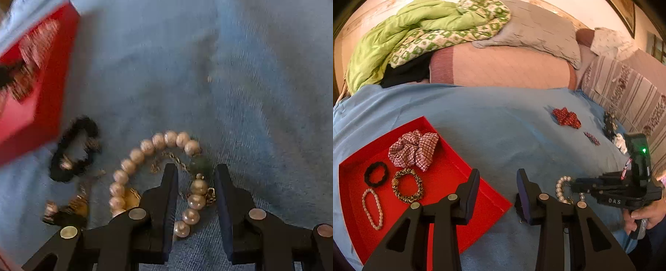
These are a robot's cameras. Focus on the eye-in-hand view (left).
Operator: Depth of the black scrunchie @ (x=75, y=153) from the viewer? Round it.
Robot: 19 cm or so.
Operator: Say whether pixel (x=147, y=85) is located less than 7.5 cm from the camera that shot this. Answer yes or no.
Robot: No
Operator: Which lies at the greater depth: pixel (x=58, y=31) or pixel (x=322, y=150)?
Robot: Pixel (x=58, y=31), it's more distant.
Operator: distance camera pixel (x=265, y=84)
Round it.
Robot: 14 cm or so.
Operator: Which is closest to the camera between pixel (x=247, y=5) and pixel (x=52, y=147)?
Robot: Pixel (x=247, y=5).
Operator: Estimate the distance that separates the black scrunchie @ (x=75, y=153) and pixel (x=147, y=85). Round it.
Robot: approx 9 cm
